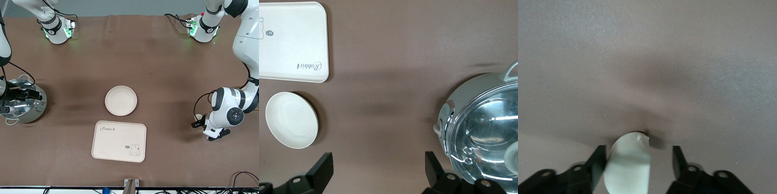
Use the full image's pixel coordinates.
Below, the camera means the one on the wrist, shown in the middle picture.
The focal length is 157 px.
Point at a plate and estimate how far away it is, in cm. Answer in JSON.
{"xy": [292, 119], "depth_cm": 53.5}
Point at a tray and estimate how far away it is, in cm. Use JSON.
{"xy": [291, 40], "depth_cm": 46.2}
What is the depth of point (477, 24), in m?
0.355
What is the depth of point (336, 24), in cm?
42.4
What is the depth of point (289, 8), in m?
0.440
